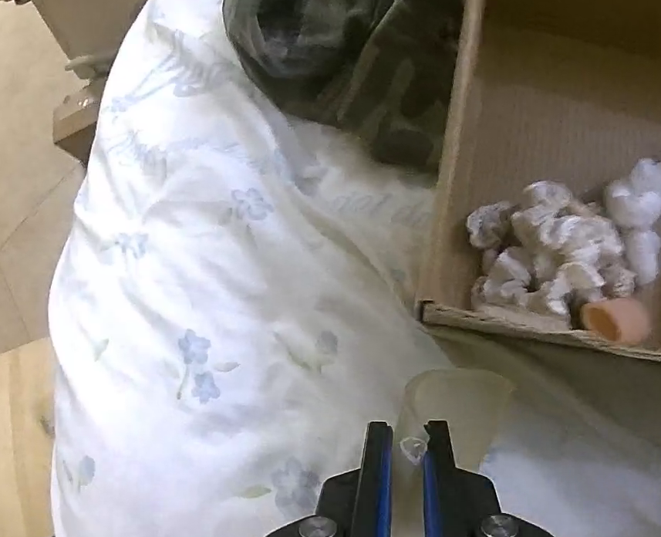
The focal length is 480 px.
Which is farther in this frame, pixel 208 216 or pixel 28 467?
pixel 28 467

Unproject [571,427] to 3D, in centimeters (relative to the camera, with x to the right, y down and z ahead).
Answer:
(9.9, 6.6, 17.1)

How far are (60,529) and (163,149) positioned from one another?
209 millimetres

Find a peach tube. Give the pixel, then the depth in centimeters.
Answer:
(618, 319), 15.7 centimeters

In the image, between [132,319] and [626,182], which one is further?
[132,319]

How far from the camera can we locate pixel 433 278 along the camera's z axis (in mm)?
118

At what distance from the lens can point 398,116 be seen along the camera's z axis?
0.747ft

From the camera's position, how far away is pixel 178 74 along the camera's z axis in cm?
28.5

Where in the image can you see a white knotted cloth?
(649,194)

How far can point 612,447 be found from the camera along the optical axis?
164 mm

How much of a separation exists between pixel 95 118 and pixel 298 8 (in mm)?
715

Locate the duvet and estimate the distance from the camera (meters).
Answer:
[225, 279], 0.218 meters

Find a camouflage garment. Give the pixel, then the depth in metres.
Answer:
(349, 9), 0.223 metres

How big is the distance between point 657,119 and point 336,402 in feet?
0.731

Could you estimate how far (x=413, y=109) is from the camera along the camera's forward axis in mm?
226

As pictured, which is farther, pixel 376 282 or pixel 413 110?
pixel 413 110

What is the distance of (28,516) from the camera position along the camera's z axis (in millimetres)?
471

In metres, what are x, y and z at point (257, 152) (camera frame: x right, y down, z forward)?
(-0.038, -0.060, 0.239)

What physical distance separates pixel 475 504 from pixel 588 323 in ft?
0.374

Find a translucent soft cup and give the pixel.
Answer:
(456, 410)

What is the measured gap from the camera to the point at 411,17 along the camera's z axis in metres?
0.220

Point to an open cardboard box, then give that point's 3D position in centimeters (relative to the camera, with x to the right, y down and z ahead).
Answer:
(616, 100), at (14.9, -9.5, 21.1)

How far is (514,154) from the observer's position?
216 mm
